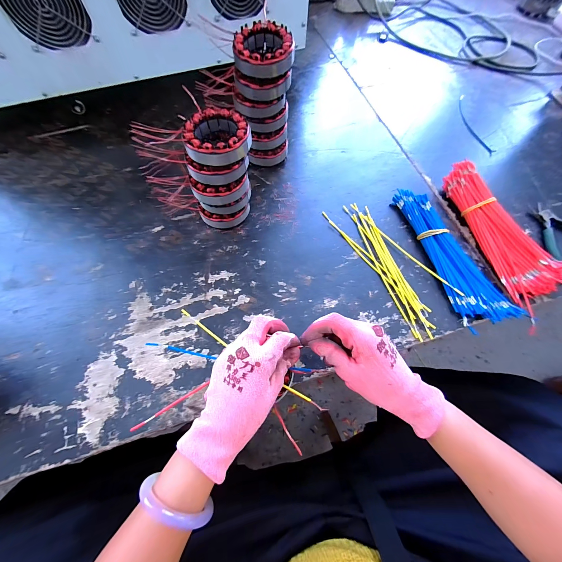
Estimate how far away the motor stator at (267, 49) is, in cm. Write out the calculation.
Endpoints: (232, 49), (294, 49)
Real size ≈ 9.1 cm
Size in the image = 294 - 232 = 62 px
Focal length ≈ 250 px
Depth = focal length × real size / size in the image = 250 × 9.1 / 62 = 36.7 cm
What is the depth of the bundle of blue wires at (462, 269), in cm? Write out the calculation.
Endpoints: (393, 196), (499, 321)
Real size ≈ 27.1 cm
Size in the image = √((499 - 393)² + (321 - 196)²) = 164 px
Depth = focal length × real size / size in the image = 250 × 27.1 / 164 = 41.3 cm
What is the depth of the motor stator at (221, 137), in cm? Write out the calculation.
Endpoints: (182, 137), (251, 137)
Real size ≈ 9.2 cm
Size in the image = 251 - 182 = 69 px
Depth = focal length × real size / size in the image = 250 × 9.2 / 69 = 33.3 cm
